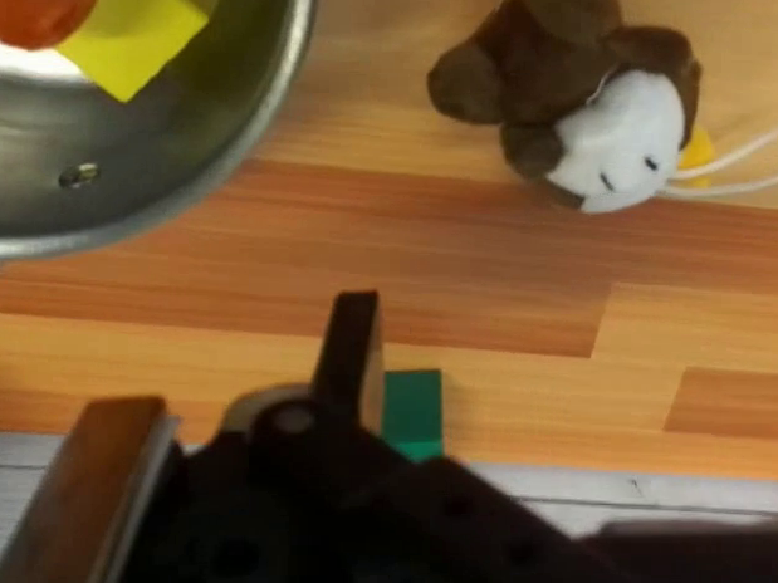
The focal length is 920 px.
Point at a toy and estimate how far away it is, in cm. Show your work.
Location: (582, 81)
Endpoints: (560, 203), (679, 33)
Apparent size = √((679 - 560)² + (203 - 33)²) = 208 px
Real size ≈ 4.7 cm
Depth = focal length · real size / apparent size = 920 · 4.7 / 208 = 20.8 cm
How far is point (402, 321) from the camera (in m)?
0.281
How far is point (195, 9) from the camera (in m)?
0.194
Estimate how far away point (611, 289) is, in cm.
27.6
